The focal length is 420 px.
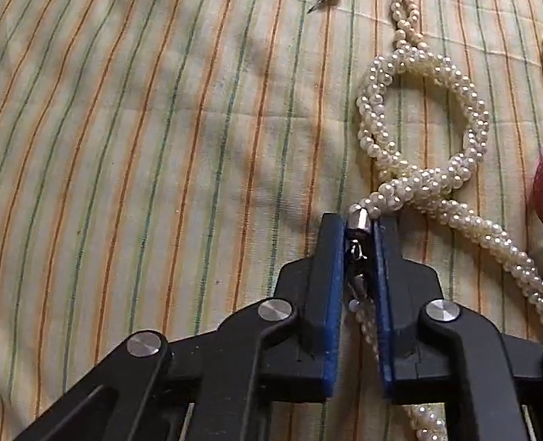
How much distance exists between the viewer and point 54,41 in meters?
0.13

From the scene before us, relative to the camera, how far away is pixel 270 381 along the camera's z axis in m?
0.07

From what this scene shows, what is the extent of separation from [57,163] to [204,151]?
0.05 metres

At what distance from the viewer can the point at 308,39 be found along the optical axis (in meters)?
0.14

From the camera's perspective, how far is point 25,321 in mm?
111

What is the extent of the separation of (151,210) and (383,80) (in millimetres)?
86

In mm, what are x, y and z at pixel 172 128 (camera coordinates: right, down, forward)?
(-31, -27, 126)

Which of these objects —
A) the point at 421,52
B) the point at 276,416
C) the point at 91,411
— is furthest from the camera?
the point at 421,52

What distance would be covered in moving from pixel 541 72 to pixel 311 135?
0.336 ft

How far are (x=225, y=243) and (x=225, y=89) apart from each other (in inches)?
1.91

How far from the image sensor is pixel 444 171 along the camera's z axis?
0.412 feet

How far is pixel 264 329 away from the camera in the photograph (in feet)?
0.27

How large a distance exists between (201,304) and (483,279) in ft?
0.28

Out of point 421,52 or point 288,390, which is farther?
point 421,52

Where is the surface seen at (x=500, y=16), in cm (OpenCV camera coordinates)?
(9.6, -8.4, 14.4)

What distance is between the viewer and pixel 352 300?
11.8 cm

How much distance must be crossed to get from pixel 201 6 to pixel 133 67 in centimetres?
3.3

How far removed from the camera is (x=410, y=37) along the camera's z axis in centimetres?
13.8

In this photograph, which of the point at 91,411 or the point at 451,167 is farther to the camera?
the point at 451,167

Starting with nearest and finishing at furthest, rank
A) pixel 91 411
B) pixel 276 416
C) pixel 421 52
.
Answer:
1. pixel 91 411
2. pixel 276 416
3. pixel 421 52

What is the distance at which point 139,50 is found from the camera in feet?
0.43

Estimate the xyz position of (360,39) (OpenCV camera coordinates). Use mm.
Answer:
(31, -64, 137)
